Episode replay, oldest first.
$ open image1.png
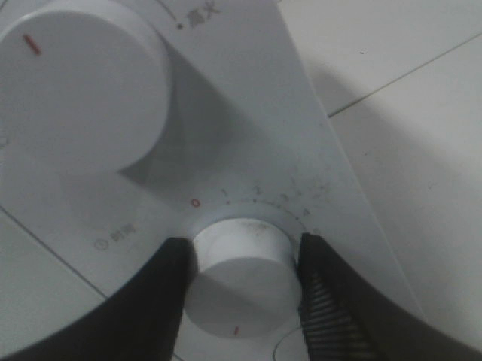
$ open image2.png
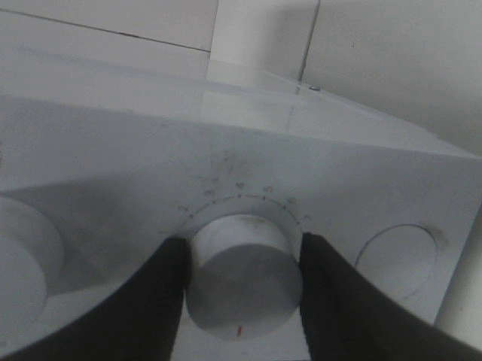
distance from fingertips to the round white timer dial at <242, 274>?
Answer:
1.1 centimeters.
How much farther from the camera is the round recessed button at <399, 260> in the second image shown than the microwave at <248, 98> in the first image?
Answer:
4.2 centimeters.
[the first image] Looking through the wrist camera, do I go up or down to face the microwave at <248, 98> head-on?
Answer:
Up.
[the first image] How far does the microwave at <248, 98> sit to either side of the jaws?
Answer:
0.2 centimeters to the right.
